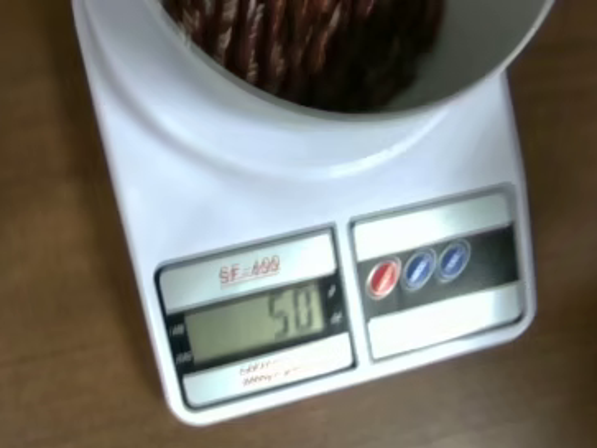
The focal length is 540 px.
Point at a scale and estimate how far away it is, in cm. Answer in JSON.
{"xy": [329, 246], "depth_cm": 19.9}
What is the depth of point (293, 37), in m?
0.17
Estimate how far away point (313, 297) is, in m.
0.20
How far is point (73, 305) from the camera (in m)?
0.21
